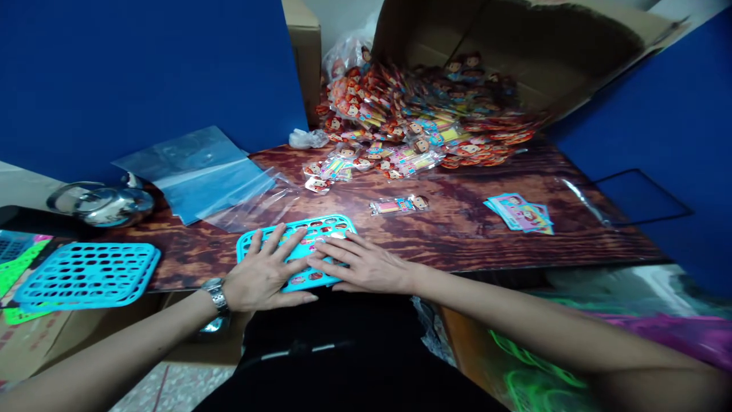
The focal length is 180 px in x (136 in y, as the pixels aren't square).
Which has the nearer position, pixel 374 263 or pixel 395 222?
pixel 374 263

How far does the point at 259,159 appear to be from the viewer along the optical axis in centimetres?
50.3

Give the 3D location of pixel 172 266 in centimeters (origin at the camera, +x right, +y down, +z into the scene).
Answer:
(-41.2, 17.5, 32.3)

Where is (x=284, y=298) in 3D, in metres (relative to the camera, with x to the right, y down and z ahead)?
(-0.108, 0.163, 0.225)

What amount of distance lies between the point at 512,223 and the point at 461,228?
4.69 inches

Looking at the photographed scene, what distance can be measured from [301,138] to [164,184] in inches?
15.75

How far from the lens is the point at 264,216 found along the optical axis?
15.96 inches

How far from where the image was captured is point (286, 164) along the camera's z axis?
500 millimetres

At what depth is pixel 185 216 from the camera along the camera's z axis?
0.368 metres

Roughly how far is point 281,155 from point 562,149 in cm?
83.4

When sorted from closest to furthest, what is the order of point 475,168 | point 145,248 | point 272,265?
point 272,265, point 145,248, point 475,168

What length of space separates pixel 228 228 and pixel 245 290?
0.815 ft

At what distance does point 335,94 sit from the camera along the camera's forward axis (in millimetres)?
483

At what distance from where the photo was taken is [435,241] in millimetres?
434

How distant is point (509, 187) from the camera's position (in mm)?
546

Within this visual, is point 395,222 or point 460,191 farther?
point 460,191

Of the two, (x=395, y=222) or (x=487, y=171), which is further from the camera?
(x=487, y=171)

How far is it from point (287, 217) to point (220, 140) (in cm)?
31.8

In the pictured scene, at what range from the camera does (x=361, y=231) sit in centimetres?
42.1

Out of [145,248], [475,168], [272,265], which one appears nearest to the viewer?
[272,265]

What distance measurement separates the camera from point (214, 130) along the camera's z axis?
38.8 cm

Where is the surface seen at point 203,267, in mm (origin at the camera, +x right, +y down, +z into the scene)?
(-345, 175, 334)

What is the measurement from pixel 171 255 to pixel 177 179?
0.259 metres
